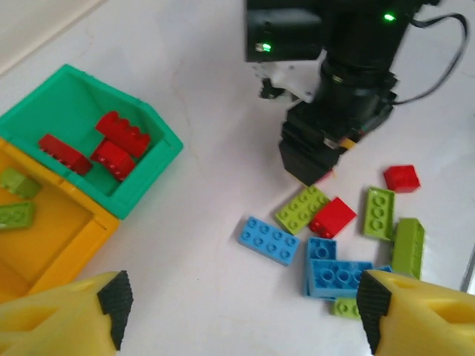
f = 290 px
**Which of the green bin @ [52, 100] and the blue brick @ [269, 240] is the closer one to the gripper's fingertips?**
The blue brick.

**In terms of the image's left and right, which way does the blue brick @ [269, 240] go to reach the orange-yellow bin @ [70, 248]?**
Left.

**To bring the orange-yellow bin @ [70, 248] over to the green bin @ [52, 100], does the robot need to move it down or up in the image?**
Up.

